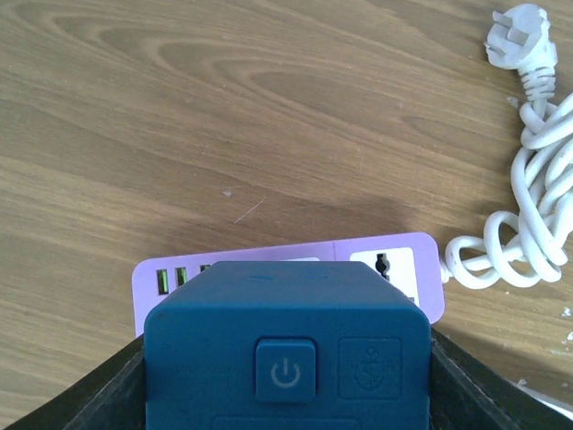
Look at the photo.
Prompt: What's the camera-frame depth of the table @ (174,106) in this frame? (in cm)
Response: Close to 21.8 centimeters.

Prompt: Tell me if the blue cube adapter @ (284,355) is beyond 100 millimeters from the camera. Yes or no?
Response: no

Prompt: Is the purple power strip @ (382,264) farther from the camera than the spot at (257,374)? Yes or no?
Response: yes

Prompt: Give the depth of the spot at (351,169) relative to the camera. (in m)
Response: 0.222 meters.

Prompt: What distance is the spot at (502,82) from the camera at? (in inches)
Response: Close to 9.3 inches.

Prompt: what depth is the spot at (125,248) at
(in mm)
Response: The spot at (125,248) sits about 208 millimeters away.

